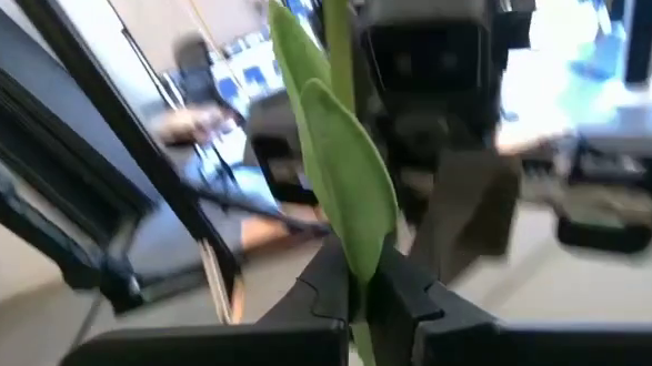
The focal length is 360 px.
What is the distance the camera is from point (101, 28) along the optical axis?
9.634 ft

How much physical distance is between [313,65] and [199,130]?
252.7 centimetres

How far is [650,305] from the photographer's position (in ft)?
1.42

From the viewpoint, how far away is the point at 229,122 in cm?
248.7

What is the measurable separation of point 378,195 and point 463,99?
0.313 ft

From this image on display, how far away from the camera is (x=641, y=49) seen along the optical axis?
2.02 m

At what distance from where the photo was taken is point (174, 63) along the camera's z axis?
3090 mm

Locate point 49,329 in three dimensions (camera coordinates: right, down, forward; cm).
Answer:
(-181.9, 96.8, 235.4)

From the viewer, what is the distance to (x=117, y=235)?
312.7 centimetres

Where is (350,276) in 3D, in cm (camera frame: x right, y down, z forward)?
(0.6, 2.1, 8.2)

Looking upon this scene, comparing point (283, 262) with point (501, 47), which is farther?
point (283, 262)

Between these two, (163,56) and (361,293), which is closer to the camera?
(361,293)

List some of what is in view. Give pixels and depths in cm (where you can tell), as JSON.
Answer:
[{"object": "leaf", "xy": [344, 179], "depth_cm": 7.9}, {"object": "stem", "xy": [363, 333]}]

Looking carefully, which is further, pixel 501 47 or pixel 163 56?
pixel 163 56

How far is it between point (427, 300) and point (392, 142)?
0.11 metres

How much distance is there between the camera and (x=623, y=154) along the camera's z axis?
13.9cm

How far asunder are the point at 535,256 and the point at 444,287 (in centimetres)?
56.1

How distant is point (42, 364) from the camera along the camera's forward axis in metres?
2.10
